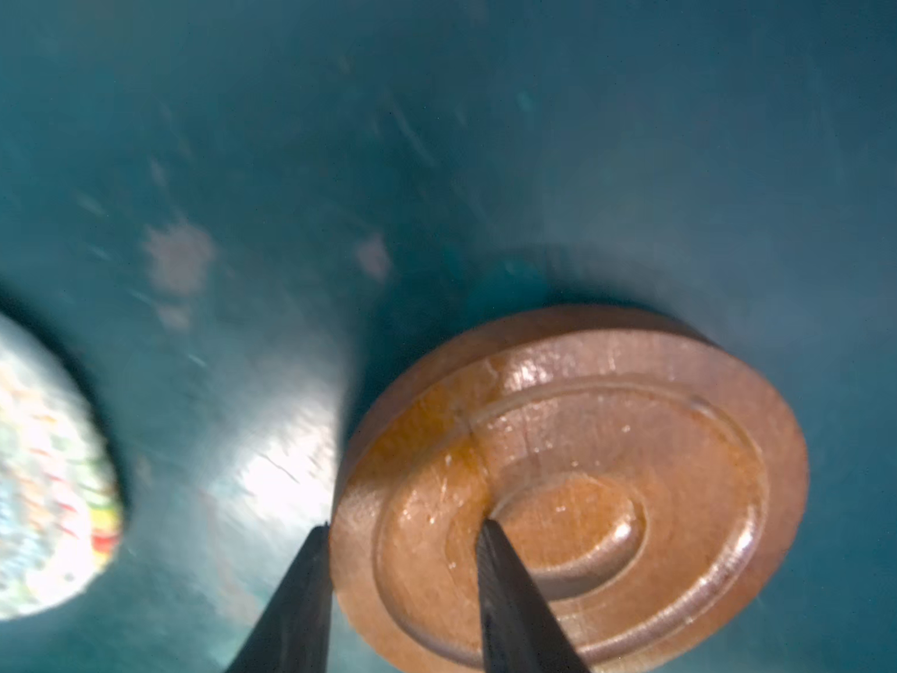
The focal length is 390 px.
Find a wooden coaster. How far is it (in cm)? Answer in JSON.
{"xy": [577, 423], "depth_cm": 7.9}
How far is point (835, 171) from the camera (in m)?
0.07
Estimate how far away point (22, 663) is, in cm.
14.3
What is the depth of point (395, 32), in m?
0.07
